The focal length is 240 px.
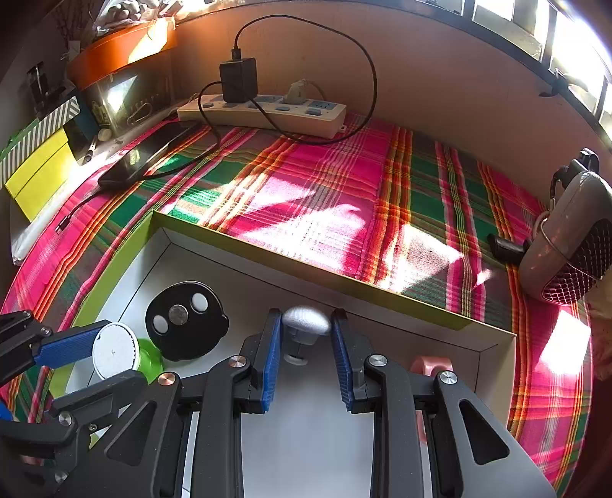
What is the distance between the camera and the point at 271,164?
8.61 inches

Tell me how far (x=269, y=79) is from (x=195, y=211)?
30.7cm

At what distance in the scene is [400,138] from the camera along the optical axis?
0.278 m

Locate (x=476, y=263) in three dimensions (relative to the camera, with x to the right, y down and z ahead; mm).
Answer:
(148, 5, 163)

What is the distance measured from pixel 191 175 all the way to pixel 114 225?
95mm

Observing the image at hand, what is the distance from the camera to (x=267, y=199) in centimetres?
18.9

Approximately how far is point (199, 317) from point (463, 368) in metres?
0.160

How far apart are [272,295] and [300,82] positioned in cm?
29.2

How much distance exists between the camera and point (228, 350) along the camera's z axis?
0.391ft

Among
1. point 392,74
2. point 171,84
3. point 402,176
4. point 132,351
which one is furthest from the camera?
point 171,84

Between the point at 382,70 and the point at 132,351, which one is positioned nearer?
the point at 132,351

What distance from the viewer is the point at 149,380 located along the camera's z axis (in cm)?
9.7

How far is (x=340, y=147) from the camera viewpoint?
246 mm

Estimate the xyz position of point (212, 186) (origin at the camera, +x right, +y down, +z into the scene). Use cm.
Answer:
(-8.4, -6.5, 19.8)

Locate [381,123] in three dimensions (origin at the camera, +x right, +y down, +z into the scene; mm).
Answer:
(116, -200, 301)

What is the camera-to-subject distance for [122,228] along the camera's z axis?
0.170 meters

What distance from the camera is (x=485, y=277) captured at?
0.155 meters

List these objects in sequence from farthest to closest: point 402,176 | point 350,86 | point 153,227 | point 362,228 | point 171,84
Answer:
point 171,84, point 350,86, point 402,176, point 362,228, point 153,227

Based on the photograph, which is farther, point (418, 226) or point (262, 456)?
point (418, 226)

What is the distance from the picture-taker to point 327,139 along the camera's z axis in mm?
255

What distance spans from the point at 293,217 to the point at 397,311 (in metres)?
0.104

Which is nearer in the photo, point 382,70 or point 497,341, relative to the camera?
point 497,341

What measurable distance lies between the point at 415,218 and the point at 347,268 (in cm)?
8.5
